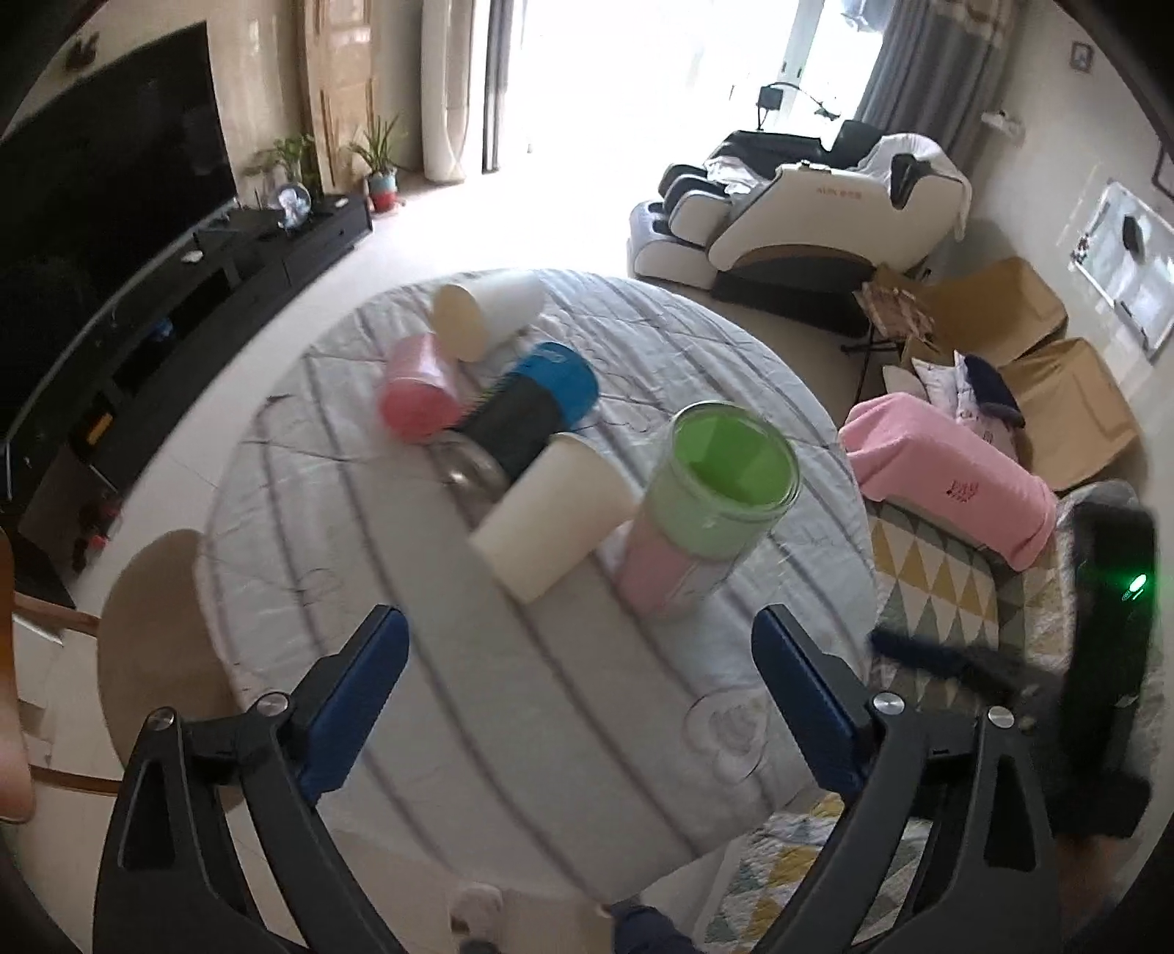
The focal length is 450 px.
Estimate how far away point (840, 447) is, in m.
0.387
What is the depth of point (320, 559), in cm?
26.8
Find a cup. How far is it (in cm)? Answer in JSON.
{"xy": [572, 498], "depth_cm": 25.0}
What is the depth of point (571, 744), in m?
0.231
